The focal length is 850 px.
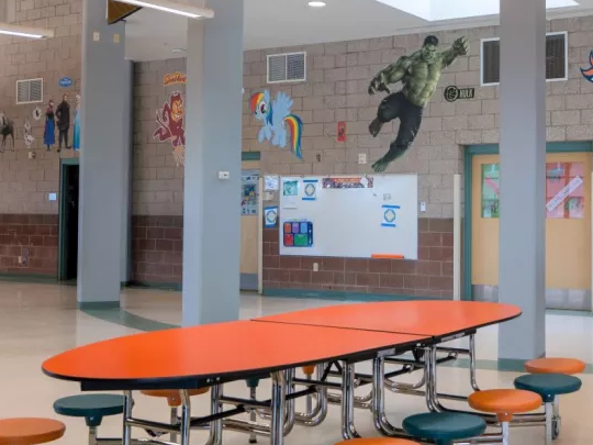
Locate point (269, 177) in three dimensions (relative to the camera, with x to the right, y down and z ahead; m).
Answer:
(-0.34, -0.62, 12.06)

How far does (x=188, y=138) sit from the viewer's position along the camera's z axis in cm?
760

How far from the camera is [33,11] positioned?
1373cm

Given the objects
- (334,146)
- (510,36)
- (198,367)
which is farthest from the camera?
(334,146)

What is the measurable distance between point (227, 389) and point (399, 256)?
18.5 feet

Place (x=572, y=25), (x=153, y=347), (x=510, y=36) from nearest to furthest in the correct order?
(x=153, y=347) < (x=510, y=36) < (x=572, y=25)

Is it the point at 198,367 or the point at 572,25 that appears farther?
the point at 572,25

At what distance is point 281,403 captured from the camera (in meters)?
3.23

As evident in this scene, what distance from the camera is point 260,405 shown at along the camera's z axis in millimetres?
3376

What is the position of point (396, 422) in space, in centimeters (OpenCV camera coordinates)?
(55, 110, 464)

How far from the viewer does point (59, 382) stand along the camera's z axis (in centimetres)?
591

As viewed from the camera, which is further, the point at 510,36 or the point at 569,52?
the point at 569,52

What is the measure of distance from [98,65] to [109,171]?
4.11 ft

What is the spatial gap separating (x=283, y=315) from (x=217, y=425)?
0.94 m

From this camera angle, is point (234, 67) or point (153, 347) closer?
point (153, 347)

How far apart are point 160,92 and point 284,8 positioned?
405 centimetres

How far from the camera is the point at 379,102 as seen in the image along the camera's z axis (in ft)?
35.9

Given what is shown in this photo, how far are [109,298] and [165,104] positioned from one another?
138 inches

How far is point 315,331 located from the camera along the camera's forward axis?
12.1 ft

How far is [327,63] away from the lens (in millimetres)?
11391

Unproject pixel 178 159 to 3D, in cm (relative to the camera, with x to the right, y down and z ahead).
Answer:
(-167, -91, 1291)

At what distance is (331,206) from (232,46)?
4113mm

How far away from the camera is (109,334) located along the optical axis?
8.23m
